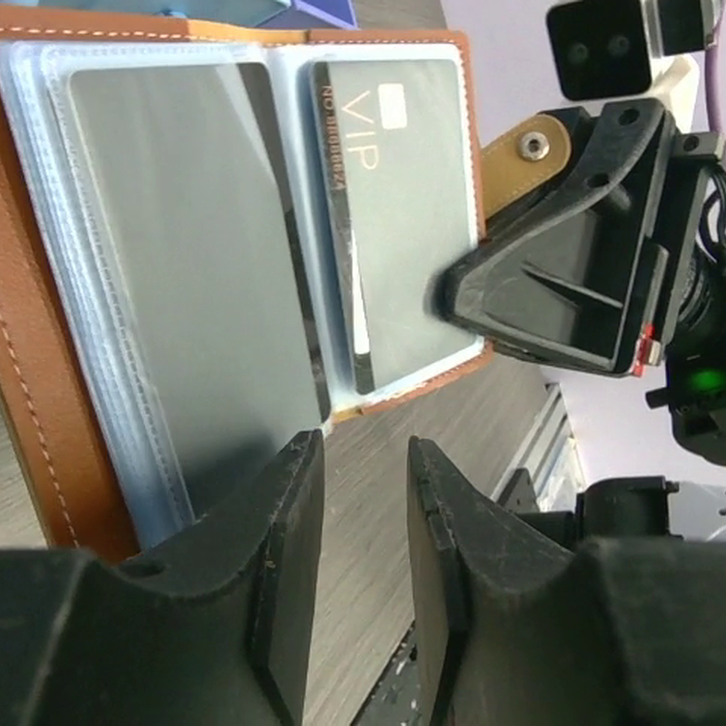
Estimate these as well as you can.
In a straight line, how far is the grey card at pixel (389,102) from the fingertips?

3.4 in

